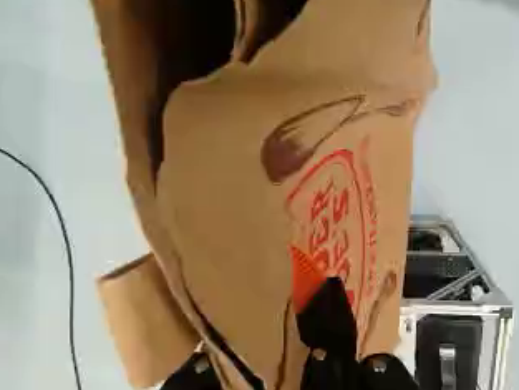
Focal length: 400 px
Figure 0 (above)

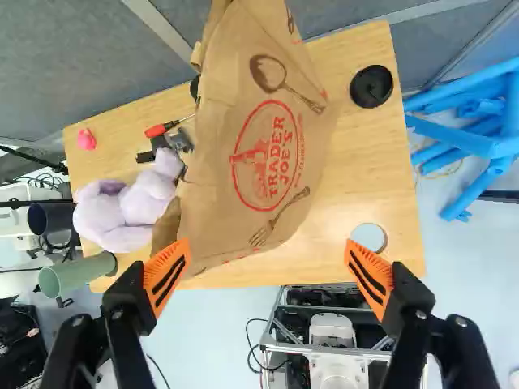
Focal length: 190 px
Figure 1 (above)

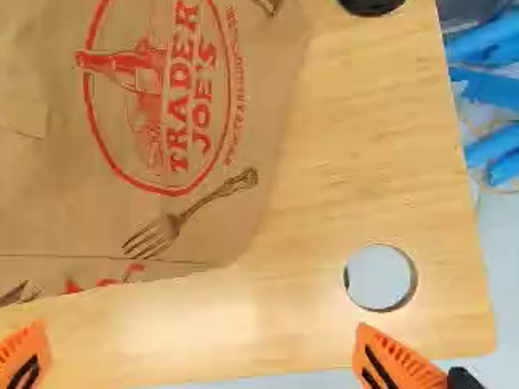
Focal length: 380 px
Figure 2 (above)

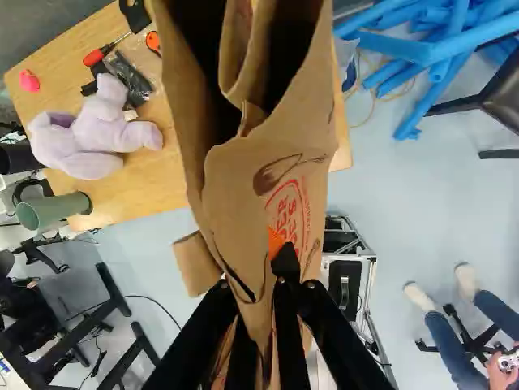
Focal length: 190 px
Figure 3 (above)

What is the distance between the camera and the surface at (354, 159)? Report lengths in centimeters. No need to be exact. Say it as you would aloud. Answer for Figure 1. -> forty-six centimetres
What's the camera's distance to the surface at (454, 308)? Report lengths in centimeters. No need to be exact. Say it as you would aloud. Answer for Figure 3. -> one hundred thirty centimetres
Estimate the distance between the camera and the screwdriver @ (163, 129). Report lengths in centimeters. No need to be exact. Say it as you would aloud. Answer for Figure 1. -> fifty-five centimetres
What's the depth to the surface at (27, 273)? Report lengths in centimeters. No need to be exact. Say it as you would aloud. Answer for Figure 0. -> one hundred sixty-two centimetres
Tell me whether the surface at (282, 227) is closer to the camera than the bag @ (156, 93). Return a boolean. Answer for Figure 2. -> false
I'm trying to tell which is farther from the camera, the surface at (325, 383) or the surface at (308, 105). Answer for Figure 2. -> the surface at (325, 383)
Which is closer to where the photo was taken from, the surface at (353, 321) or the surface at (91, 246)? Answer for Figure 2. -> the surface at (91, 246)
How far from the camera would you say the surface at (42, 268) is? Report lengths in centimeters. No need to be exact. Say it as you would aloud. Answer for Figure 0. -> one hundred sixty centimetres
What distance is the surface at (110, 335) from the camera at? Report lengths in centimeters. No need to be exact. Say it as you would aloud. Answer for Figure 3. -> one hundred ninety-six centimetres
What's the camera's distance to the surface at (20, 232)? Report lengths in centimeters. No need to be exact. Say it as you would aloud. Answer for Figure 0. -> one hundred fifty-seven centimetres
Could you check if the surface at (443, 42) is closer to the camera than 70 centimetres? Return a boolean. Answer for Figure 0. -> false
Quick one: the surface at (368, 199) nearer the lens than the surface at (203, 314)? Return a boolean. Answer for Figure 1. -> true
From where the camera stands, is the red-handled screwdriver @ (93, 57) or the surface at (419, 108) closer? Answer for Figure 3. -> the red-handled screwdriver @ (93, 57)
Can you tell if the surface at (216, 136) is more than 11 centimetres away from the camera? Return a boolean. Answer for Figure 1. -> true
